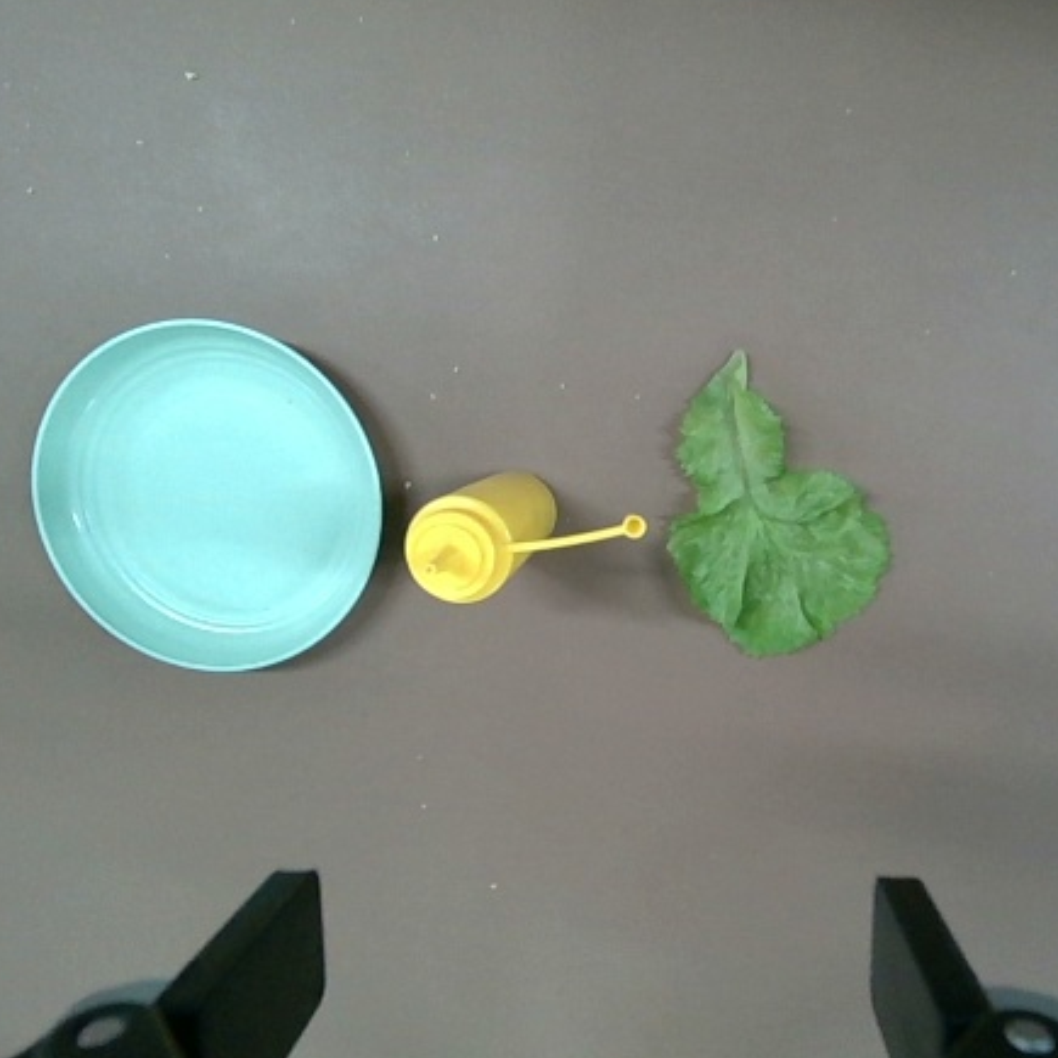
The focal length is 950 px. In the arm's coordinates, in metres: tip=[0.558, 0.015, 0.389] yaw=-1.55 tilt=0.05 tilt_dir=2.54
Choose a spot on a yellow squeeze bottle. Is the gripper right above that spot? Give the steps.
Yellow squeeze bottle: pixel (475, 533)
Spot straight below the gripper: (660, 556)
Error right in the picture ≈ -0.073 m
Error up in the picture ≈ 0.035 m
Picture right, in the arm's axes = (cos(yaw), sin(yaw)) = (cos(-1.55), sin(-1.55)) = (0.021, -1.000)
Picture up, in the arm's axes = (-sin(yaw), cos(yaw)) = (1.000, 0.021)
Move = error right × picture right + error up × picture up = -0.073 × (0.021, -1.000) + 0.035 × (1.000, 0.021) = (0.033, 0.074) m
Goal = tip + move = (0.558, 0.015) + (0.033, 0.074) = (0.591, 0.089) m
Length of the move = √(0.033² + 0.074²) = 0.081 m
Lined up (within 0.02 m)? 0.081 ≥ 0.02, so no
